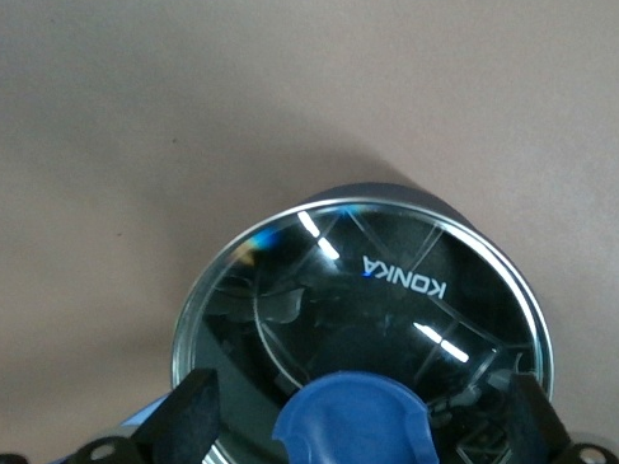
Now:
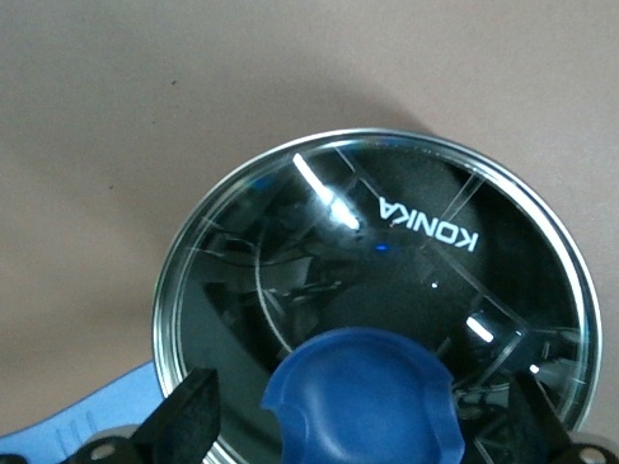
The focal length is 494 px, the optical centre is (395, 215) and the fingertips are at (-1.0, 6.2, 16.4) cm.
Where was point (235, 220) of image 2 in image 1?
[241, 274]
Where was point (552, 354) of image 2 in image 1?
[523, 366]
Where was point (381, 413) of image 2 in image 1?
[370, 438]
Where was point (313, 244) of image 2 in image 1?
[308, 294]
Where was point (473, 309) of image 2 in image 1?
[448, 336]
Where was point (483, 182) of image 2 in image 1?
[451, 234]
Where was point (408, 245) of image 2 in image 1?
[389, 295]
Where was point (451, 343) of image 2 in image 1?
[430, 367]
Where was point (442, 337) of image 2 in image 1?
[422, 361]
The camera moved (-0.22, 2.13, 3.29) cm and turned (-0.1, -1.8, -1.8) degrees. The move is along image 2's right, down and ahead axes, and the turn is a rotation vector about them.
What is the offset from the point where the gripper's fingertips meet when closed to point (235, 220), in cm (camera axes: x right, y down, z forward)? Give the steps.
In image 1: (241, 274)
Lens distortion: small
Without the rotation = (241, 274) rotated by (0.1, 1.8, 1.8) degrees = (256, 268)
Disparity in y = 268 - 220 = 48 px
Pixels from centre = 268 - 215 = 53 px
Depth = (focal length * move down - pixels from centre * move ahead) / disparity = (494 * 2.13 - 53 * 3.29) / 48 = (1052.22 - 174.37) / 48 = 877.85 / 48 = 18.3 cm
Right of the camera = (x - centre x) * depth / focal length = (235 - 395) * 18.3 / 494 = -5.9 cm
Down from the camera = (y - centre y) * depth / focal length = (220 - 215) * 18.3 / 494 = 0.2 cm
From the fingertips = (right, down, depth) - fingertips = (-5.9, 0.2, 18.3) - (-1.0, 6.2, 16.4) = (-4.9, -6.0, 1.9) cm
Between the fingers? no
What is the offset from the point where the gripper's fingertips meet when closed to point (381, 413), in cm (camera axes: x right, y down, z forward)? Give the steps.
In image 1: (370, 438)
Lens distortion: small
Without the rotation = (370, 438) rotated by (0.1, 1.8, 1.8) degrees = (379, 436)
Disparity in y = 436 - 413 = 23 px
Pixels from centre = 436 - 215 = 221 px
Depth = (focal length * move down - pixels from centre * move ahead) / disparity = (494 * 2.13 - 221 * 3.29) / 23 = (1052.22 - 727.09) / 23 = 325.13 / 23 = 14.1 cm
Right of the camera = (x - centre x) * depth / focal length = (381 - 395) * 14.1 / 494 = -0.4 cm
Down from the camera = (y - centre y) * depth / focal length = (413 - 215) * 14.1 / 494 = 5.7 cm
From the fingertips = (right, down, depth) - fingertips = (-0.4, 5.7, 14.1) - (-1.0, 6.2, 16.4) = (0.6, -0.5, -2.3) cm
Between the fingers? yes
